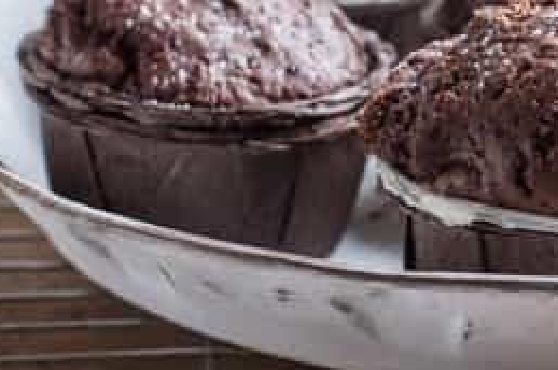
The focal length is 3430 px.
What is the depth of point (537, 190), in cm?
61.8
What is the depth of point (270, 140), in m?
0.673
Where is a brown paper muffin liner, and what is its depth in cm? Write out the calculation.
Position in the image: (205, 160)
Edge pixels: (42, 134), (356, 181)
Apparent span = √((356 − 42)² + (181 − 134)²) = 317 px
True span ≈ 6.3 cm
Depth = focal length × true span ÷ apparent span = 3430 × 6.3 ÷ 317 = 68.2 cm
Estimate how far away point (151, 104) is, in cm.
66.7
